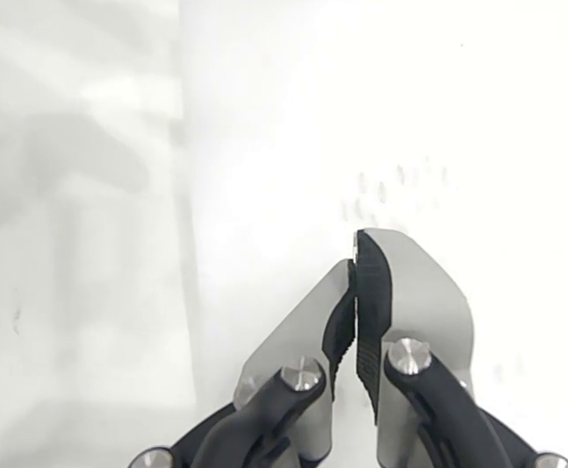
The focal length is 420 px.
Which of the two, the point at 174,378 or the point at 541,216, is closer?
the point at 174,378

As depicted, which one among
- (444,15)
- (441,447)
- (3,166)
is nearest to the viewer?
(441,447)

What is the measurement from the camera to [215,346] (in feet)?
0.590

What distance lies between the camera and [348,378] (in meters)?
0.182

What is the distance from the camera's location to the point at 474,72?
0.266 metres

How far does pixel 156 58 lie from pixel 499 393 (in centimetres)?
24.5

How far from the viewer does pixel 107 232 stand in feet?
0.629

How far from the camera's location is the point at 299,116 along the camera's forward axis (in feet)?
0.748

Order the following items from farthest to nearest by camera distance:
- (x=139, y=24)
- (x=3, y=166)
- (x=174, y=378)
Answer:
(x=139, y=24), (x=3, y=166), (x=174, y=378)

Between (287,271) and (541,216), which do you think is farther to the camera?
(541,216)

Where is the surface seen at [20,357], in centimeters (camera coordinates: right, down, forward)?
(-10.3, 4.8, 17.0)

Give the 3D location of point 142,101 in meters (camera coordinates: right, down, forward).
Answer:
(-0.068, -0.066, 0.217)

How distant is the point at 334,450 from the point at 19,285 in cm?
14.8

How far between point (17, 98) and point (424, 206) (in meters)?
0.208

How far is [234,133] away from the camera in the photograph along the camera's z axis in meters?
0.218

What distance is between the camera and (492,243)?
0.725 ft

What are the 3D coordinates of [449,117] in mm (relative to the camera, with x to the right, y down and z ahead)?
(102, -72, 247)

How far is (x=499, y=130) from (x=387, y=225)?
0.363 ft

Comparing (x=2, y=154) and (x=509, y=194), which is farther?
(x=509, y=194)

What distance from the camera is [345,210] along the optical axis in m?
0.212

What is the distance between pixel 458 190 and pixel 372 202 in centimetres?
5.5

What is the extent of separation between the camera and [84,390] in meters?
0.168

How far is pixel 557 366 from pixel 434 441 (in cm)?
17.5
